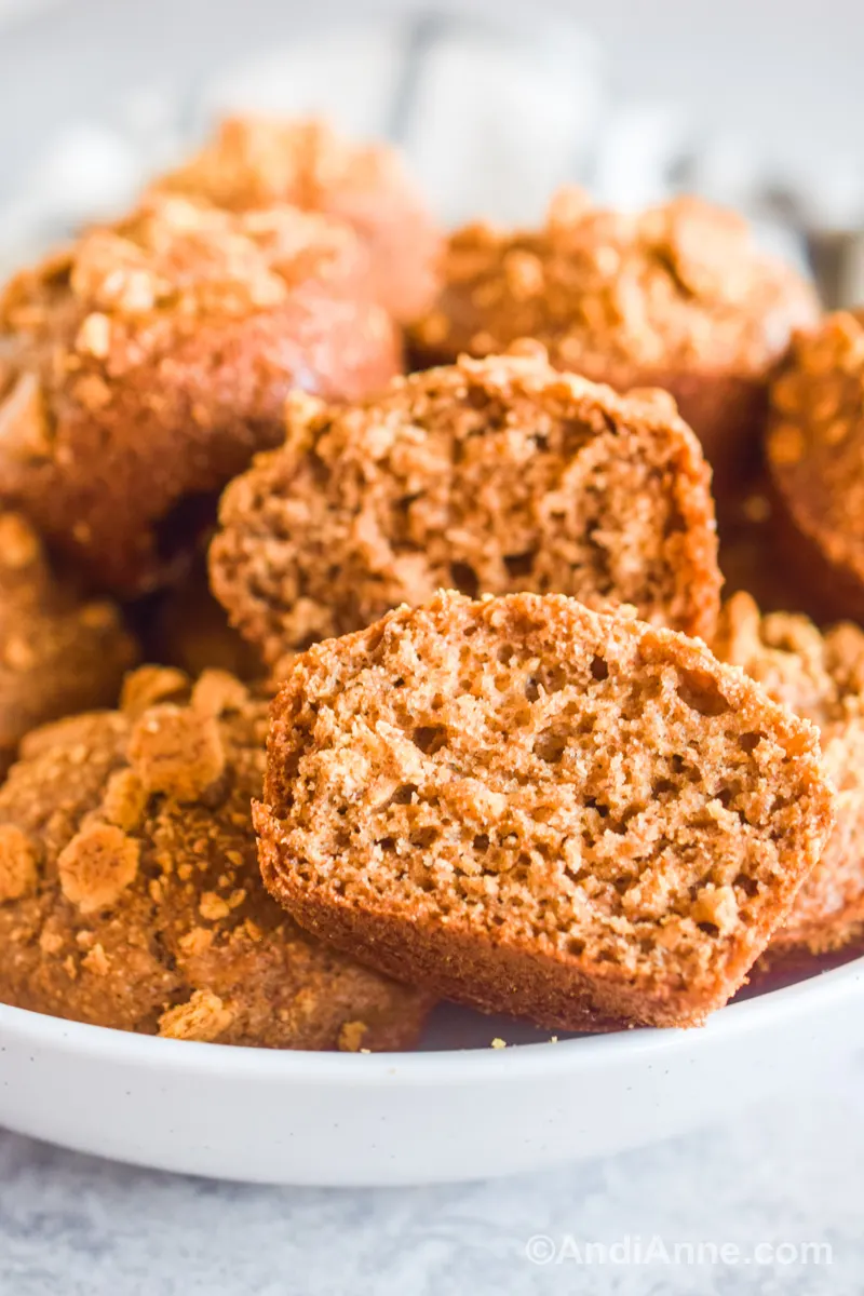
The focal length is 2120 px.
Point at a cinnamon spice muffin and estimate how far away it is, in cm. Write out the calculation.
Position in the image: (538, 808)
Edges: (270, 760), (818, 858)
Size in the image = sqrt((818 - 270)^2 + (858 - 760)^2) = 557 px
Real size ≈ 6.8 cm
Depth = focal length * real size / size in the image = 2120 * 6.8 / 557 = 25.9 cm
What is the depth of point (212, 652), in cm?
32.9
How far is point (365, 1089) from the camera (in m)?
0.255
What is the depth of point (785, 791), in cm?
25.5
